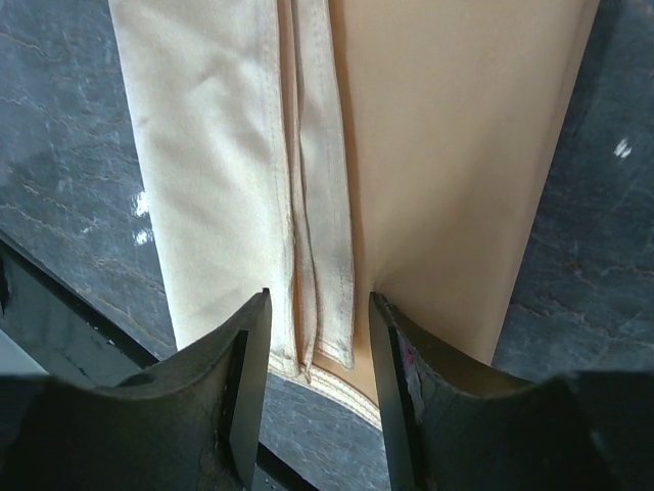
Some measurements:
how far away is point column 100, row 296 from the camera in this shot
(in cm) Round it. 27
how far away is point column 339, row 449 from the camera in this shot
(in cm) Round it. 21
how far away is point column 21, row 291 from the camera in this shot
(in cm) Round it. 33
how far away is point column 466, row 145 from the camera in this shot
(in cm) Round it. 12
how far away is point column 581, row 162 from the camera in this shot
(in cm) Round it. 11
how far away is point column 354, row 76 from the camera in this shot
(in cm) Round it. 12
At what distance from the camera does point column 512, row 218 appear in cm? Round it. 12
